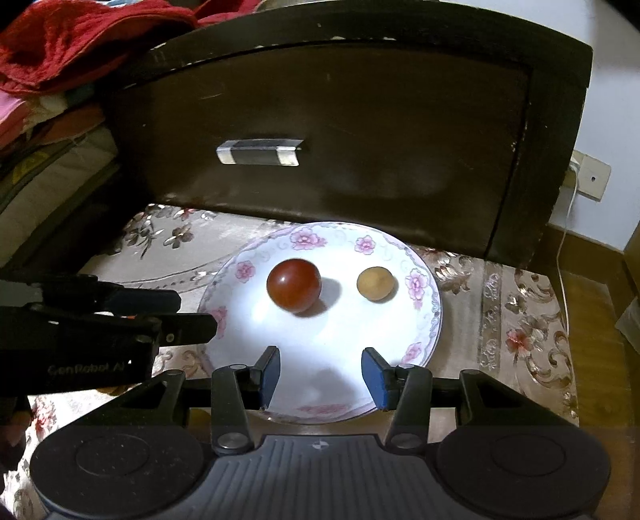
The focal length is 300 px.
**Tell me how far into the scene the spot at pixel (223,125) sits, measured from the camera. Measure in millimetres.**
The distance from the camera to the spot at pixel (223,125) is 256 mm.

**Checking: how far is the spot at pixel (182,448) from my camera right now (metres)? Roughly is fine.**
The distance from the camera to the spot at pixel (182,448) is 0.05 m.

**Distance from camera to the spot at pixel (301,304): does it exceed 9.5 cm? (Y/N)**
Y

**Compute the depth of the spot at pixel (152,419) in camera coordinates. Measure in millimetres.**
The spot at pixel (152,419) appears at a camera distance of 55 mm.

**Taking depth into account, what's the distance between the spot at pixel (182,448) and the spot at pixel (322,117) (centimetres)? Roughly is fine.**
The actual distance between the spot at pixel (182,448) and the spot at pixel (322,117) is close to 24 cm.

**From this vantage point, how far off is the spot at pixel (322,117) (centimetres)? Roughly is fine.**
The camera sees the spot at pixel (322,117) at a depth of 22 cm.

